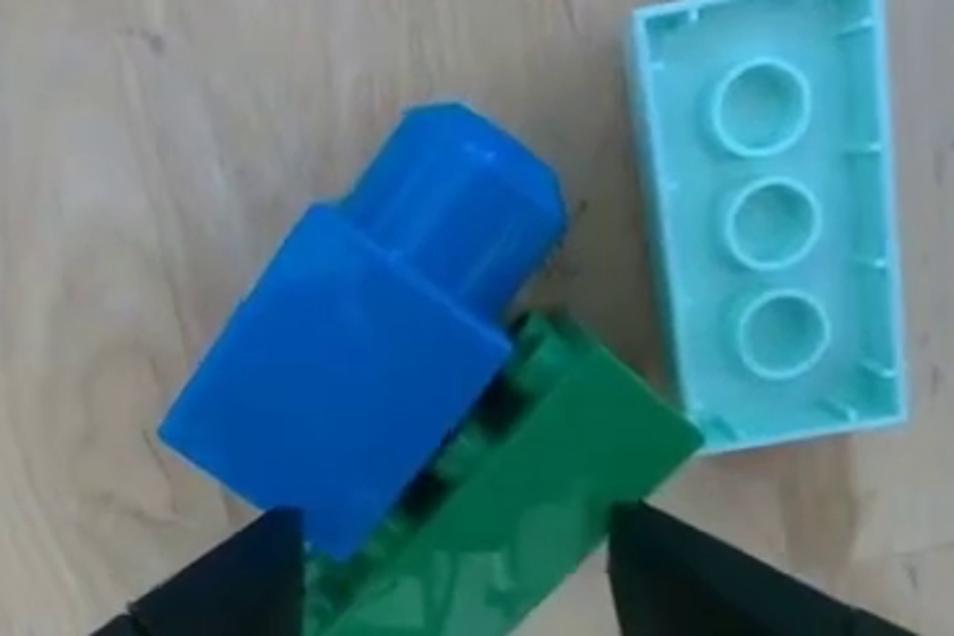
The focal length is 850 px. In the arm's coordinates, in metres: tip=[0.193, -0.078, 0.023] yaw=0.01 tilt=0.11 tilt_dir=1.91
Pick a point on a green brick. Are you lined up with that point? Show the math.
Green brick: pixel (509, 535)
Where the gripper would land: (449, 509)
Error right in the image: about 0.009 m
Error up in the image: about -0.004 m
Image right, in the arm's axes = (cos(yaw), sin(yaw)) = (cos(0.01), sin(0.01)) = (1.000, 0.010)
Image up, in the arm's axes = (-sin(yaw), cos(yaw)) = (-0.010, 1.000)
Move = error right * image right + error up * image up = 0.009 * (1.000, 0.010) + (-0.004) * (-0.010, 1.000) = (0.009, -0.004) m
Goal = tip + move = (0.193, -0.078) + (0.009, -0.004) = (0.202, -0.082) m
Distance to move = sqrt(0.009^2 + (-0.004)^2) = 0.010 m
Lined up (within 0.02 m)? 0.010 < 0.02, so yes
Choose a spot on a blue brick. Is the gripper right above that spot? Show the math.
Blue brick: pixel (368, 334)
Where the gripper would land: (449, 509)
Error right in the image: about -0.011 m
Error up in the image: about 0.026 m
Image right, in the arm's axes = (cos(yaw), sin(yaw)) = (cos(0.01), sin(0.01)) = (1.000, 0.010)
Image up, in the arm's axes = (-sin(yaw), cos(yaw)) = (-0.010, 1.000)
Move = error right * image right + error up * image up = -0.011 * (1.000, 0.010) + 0.026 * (-0.010, 1.000) = (-0.011, 0.026) m
Goal = tip + move = (0.193, -0.078) + (-0.011, 0.026) = (0.182, -0.052) m
Distance to move = sqrt((-0.011)^2 + 0.026^2) = 0.028 m
Lined up (within 0.02 m)? 0.028 >= 0.02, so no
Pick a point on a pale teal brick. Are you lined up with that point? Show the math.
Pale teal brick: pixel (765, 207)
Where the gripper would land: (449, 509)
Error right in the image: about 0.043 m
Error up in the image: about 0.041 m
Image right, in the arm's axes = (cos(yaw), sin(yaw)) = (cos(0.01), sin(0.01)) = (1.000, 0.010)
Image up, in the arm's axes = (-sin(yaw), cos(yaw)) = (-0.010, 1.000)
Move = error right * image right + error up * image up = 0.043 * (1.000, 0.010) + 0.041 * (-0.010, 1.000) = (0.043, 0.041) m
Goal = tip + move = (0.193, -0.078) + (0.043, 0.041) = (0.236, -0.037) m
Distance to move = sqrt(0.043^2 + 0.041^2) = 0.059 m
Lined up (within 0.02 m)? 0.059 >= 0.02, so no
